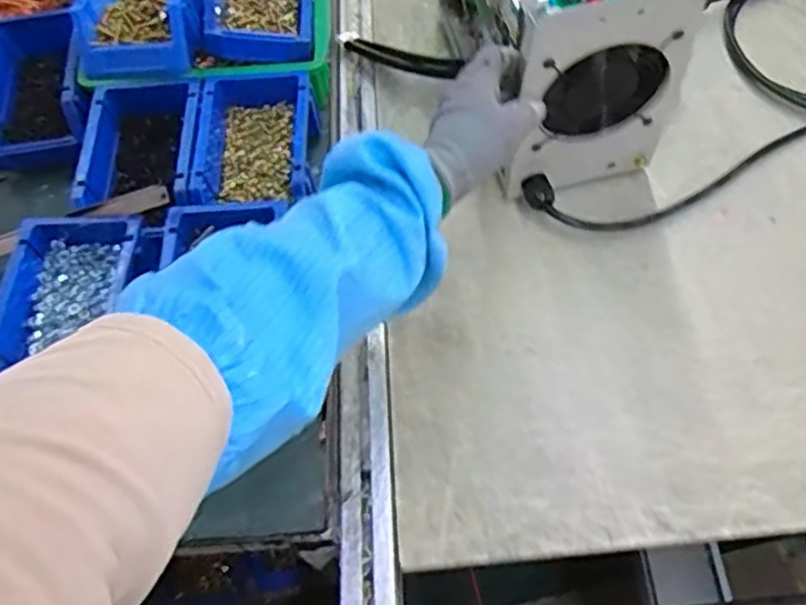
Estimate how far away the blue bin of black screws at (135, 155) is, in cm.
65.4
